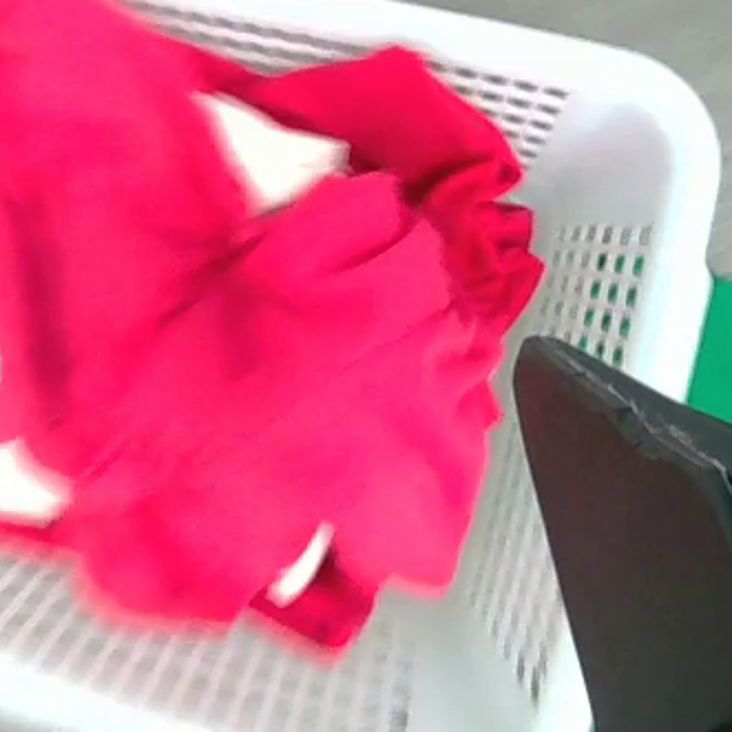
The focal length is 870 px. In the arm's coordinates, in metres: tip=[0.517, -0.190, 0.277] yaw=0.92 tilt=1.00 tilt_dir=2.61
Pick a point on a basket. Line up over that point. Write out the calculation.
Basket: pixel (465, 680)
Where the gripper would land: (347, 341)
Error right in the picture: about 0.039 m
Error up in the picture: about -0.132 m
Picture right, in the arm's axes = (cos(yaw), sin(yaw)) = (cos(0.92), sin(0.92)) = (0.606, 0.796)
Picture up, in the arm's axes = (-sin(yaw), cos(yaw)) = (-0.796, 0.606)
Move = error right * picture right + error up * picture up = 0.039 * (0.606, 0.796) + (-0.132) * (-0.796, 0.606) = (0.129, -0.049) m
Target = tip + move = (0.517, -0.190) + (0.129, -0.049) = (0.646, -0.239) m
Distance to move = sqrt(0.129^2 + (-0.049)^2) = 0.138 m
Lined up to begin with (within 0.02 m)? 0.138 >= 0.02, so no
